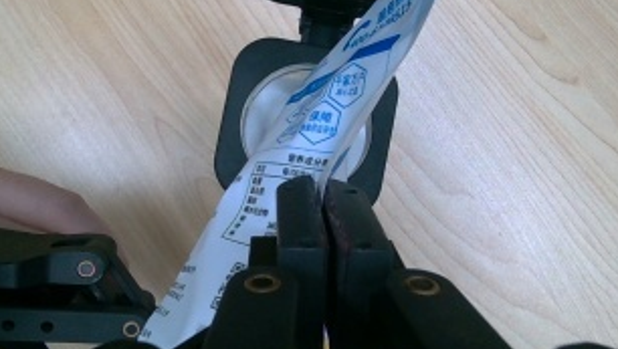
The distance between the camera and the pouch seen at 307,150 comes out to 117 millimeters.
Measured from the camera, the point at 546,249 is 274 millimeters away.
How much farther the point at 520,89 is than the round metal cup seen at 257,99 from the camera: 89 millimeters.
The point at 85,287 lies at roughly 124 millimeters from the camera.
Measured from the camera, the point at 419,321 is 65 millimeters away.
